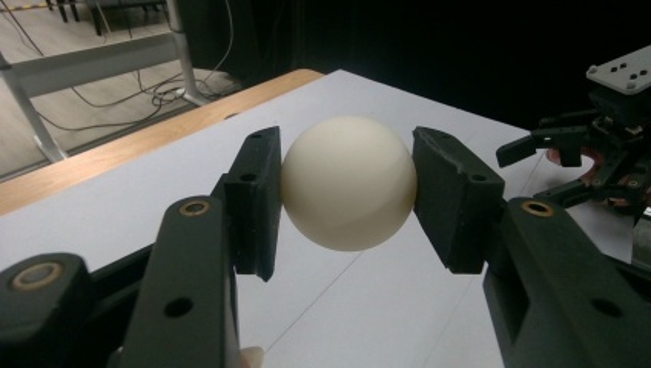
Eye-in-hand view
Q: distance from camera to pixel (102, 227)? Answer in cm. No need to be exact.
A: 32
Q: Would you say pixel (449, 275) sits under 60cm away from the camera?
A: yep
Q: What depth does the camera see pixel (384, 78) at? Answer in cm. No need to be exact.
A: 145
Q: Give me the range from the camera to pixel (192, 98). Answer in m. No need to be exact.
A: 2.01
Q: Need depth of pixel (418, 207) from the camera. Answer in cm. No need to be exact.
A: 11
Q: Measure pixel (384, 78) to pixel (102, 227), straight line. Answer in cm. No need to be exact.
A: 132
